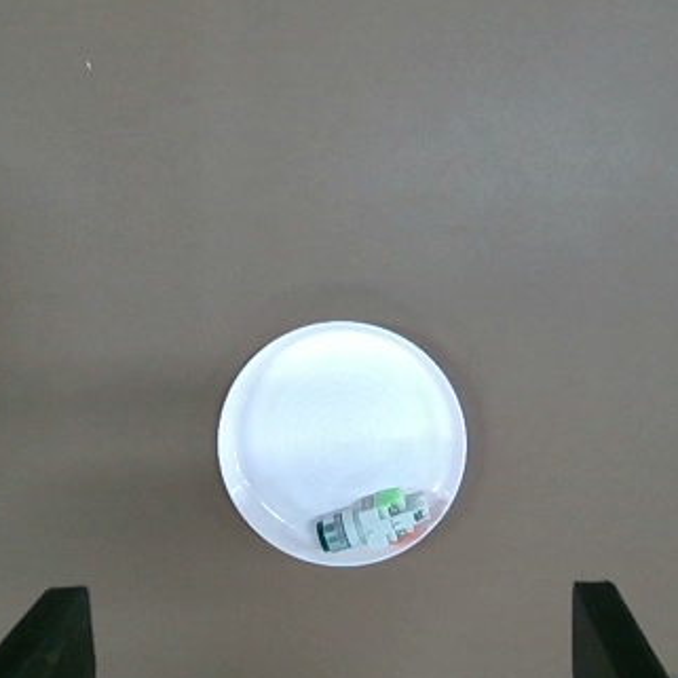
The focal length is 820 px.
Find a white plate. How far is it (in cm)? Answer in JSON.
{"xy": [343, 415], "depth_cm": 62.0}
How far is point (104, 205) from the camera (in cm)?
61.2
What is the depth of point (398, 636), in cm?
63.2
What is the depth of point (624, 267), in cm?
61.2
